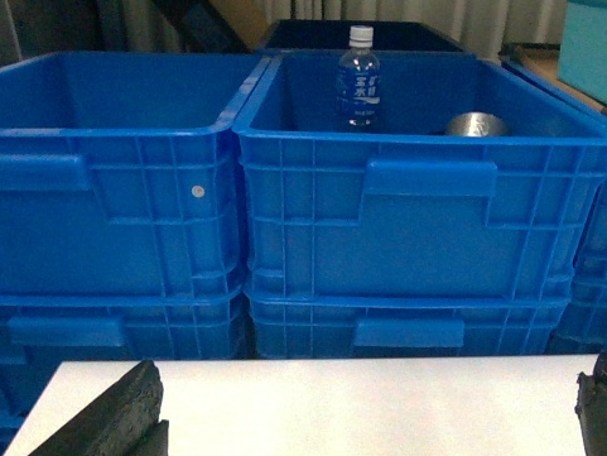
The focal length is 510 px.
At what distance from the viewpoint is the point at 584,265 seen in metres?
0.497

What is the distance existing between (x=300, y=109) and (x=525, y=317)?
471 mm

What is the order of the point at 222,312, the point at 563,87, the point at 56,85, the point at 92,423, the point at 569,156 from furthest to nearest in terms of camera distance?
the point at 56,85 > the point at 563,87 > the point at 222,312 > the point at 569,156 > the point at 92,423

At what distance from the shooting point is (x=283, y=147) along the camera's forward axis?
405 millimetres

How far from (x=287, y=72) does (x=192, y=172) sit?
406mm

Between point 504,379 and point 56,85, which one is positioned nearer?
point 504,379

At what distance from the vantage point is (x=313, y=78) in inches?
30.49

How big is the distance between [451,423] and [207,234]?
259 millimetres

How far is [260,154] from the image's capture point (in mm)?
411

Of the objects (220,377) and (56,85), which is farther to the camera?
(56,85)

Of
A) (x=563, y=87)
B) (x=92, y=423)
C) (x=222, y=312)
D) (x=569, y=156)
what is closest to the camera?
(x=92, y=423)

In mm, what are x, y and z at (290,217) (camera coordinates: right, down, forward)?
(-11, -8, 437)

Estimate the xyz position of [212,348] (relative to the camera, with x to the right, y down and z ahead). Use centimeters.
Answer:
(-8.8, 11.7, 49.5)

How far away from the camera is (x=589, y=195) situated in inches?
16.63

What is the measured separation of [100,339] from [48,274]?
73 millimetres

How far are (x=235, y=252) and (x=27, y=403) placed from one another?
28.9 cm

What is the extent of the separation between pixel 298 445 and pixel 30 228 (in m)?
0.285

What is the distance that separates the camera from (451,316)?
476 mm

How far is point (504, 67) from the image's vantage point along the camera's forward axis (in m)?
0.771

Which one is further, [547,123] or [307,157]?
[547,123]

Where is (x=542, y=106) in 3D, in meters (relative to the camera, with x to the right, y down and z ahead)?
(0.254, -0.130, 0.541)

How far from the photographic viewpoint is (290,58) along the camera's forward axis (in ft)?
2.522

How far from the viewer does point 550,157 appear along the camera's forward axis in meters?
0.402
